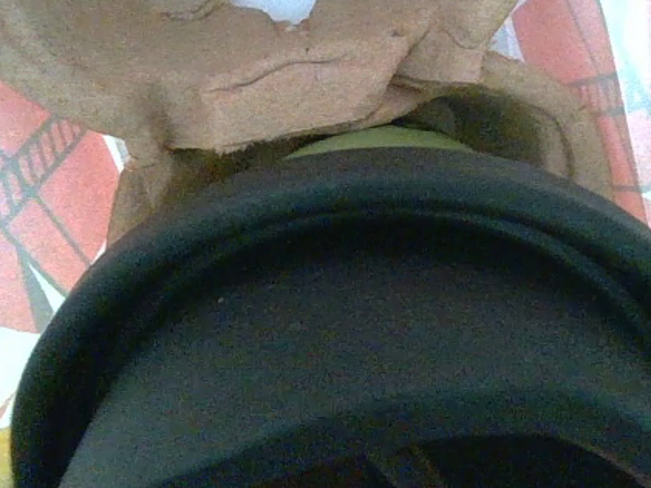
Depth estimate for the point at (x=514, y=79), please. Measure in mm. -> About 106 mm
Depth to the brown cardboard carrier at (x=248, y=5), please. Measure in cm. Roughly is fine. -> About 12 cm
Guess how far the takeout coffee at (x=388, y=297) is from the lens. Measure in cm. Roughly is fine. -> About 6 cm
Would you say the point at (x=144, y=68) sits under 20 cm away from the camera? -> Yes
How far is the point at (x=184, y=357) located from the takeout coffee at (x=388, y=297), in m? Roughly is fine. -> About 0.02 m
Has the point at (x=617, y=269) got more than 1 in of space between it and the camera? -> Yes
